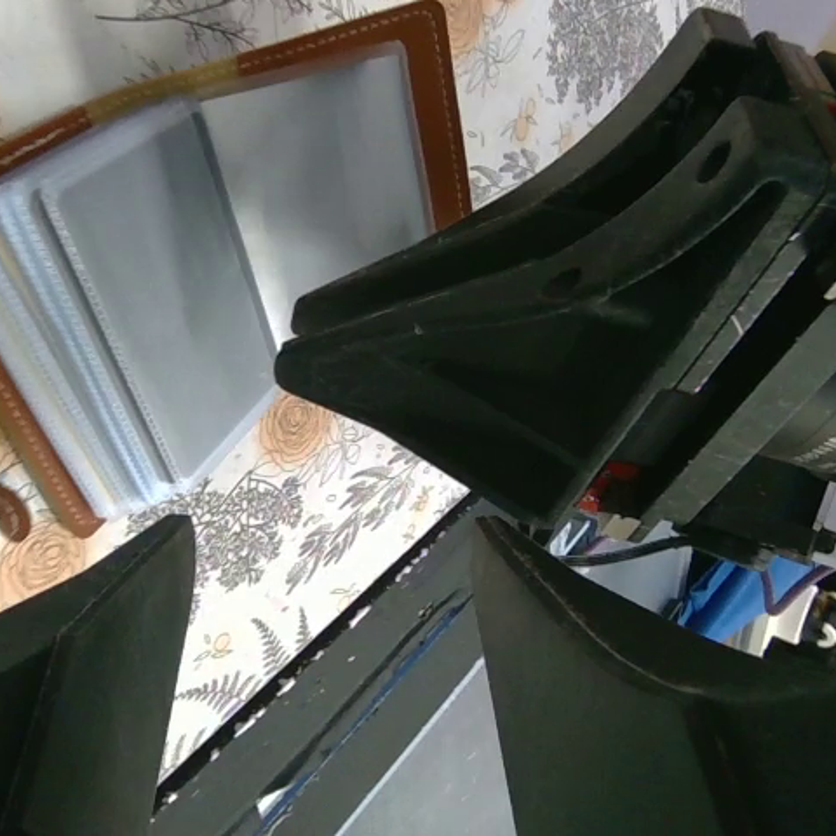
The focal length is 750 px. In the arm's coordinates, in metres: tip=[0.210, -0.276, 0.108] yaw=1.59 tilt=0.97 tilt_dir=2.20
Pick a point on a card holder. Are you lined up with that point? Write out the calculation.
Card holder: at (377, 60)
Spot straight below the gripper: (119, 430)
Offset right in the picture ≈ 0.067 m
Offset up in the picture ≈ 0.089 m
Picture right, in the arm's axes = (cos(yaw), sin(yaw)) = (cos(1.59), sin(1.59)) = (-0.019, 1.000)
Picture up, in the arm's axes = (-sin(yaw), cos(yaw)) = (-1.000, -0.019)
Move = offset right · picture right + offset up · picture up = 0.067 · (-0.019, 1.000) + 0.089 · (-1.000, -0.019) = (-0.090, 0.065) m
Goal = tip + move = (0.210, -0.276) + (-0.090, 0.065) = (0.120, -0.211) m
Length of the move = √((-0.090)² + 0.065²) = 0.111 m
Lined up (within 0.02 m)? 0.111 ≥ 0.02, so no
